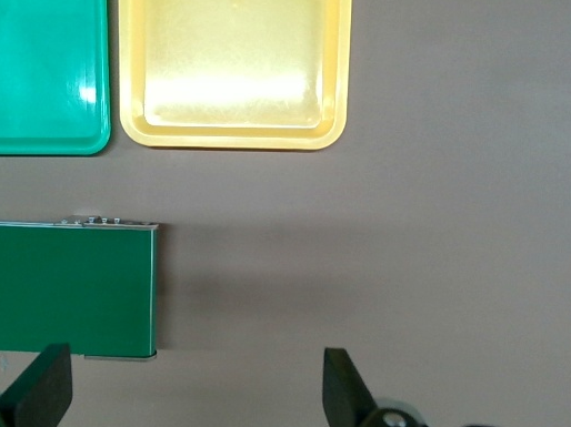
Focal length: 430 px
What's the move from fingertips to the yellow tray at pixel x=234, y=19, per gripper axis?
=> Right by 0.021 m, up by 0.236 m, forward by 0.378 m
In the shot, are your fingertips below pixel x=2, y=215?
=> Yes
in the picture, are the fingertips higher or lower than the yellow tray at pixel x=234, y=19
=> Lower
